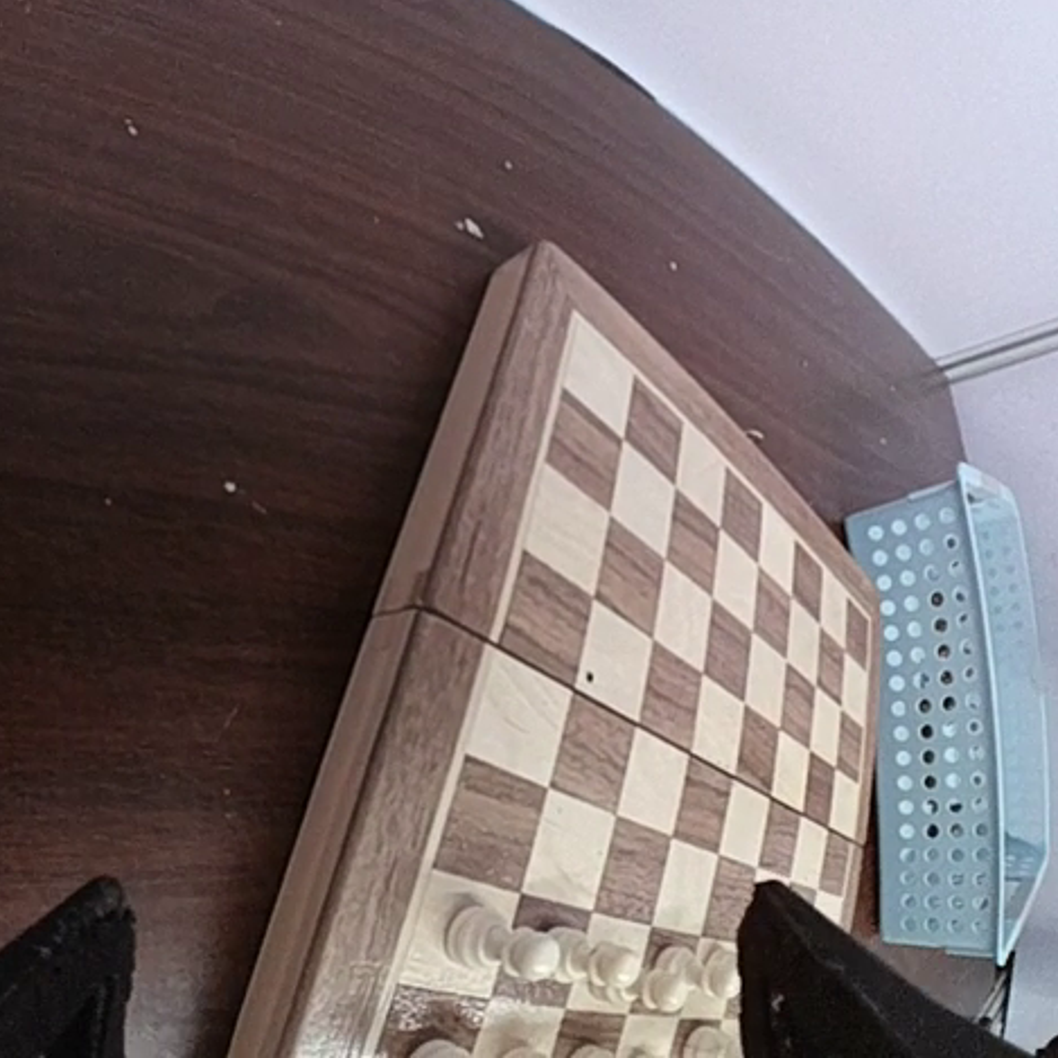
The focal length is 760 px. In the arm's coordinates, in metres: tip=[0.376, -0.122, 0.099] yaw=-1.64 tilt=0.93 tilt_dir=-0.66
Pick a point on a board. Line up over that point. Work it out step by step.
Board: pixel (607, 720)
Going straight down, the gripper lands at: (207, 858)
Gap right in the image ~ 0.110 m
Gap up in the image ~ 0.037 m
Image right, in the arm's axes = (cos(yaw), sin(yaw)) = (cos(-1.64), sin(-1.64)) = (-0.069, -0.998)
Image up, in the arm's axes = (-sin(yaw), cos(yaw)) = (0.998, -0.069)
Move = gap right * image right + gap up * image up = 0.110 * (-0.069, -0.998) + 0.037 * (0.998, -0.069) = (0.029, -0.112) m
New position = tip + move = (0.376, -0.122) + (0.029, -0.112) = (0.405, -0.234) m
Length of the move = sqrt(0.029**2 + (-0.112)**2) = 0.116 m
Lined up to begin with (within 0.02 m)? 0.116 >= 0.02, so no
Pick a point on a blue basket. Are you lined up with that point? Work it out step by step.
Blue basket: pixel (944, 556)
Going straight down, the gripper lands at: (207, 858)
Gap right in the image ~ 0.395 m
Gap up in the image ~ 0.129 m
Image right, in the arm's axes = (cos(yaw), sin(yaw)) = (cos(-1.64), sin(-1.64)) = (-0.069, -0.998)
Image up, in the arm's axes = (-sin(yaw), cos(yaw)) = (0.998, -0.069)
Move = gap right * image right + gap up * image up = 0.395 * (-0.069, -0.998) + 0.129 * (0.998, -0.069) = (0.101, -0.403) m
New position = tip + move = (0.376, -0.122) + (0.101, -0.403) = (0.477, -0.525) m
Length of the move = sqrt(0.101**2 + (-0.403)**2) = 0.415 m
Lined up (within 0.02 m)? 0.415 >= 0.02, so no
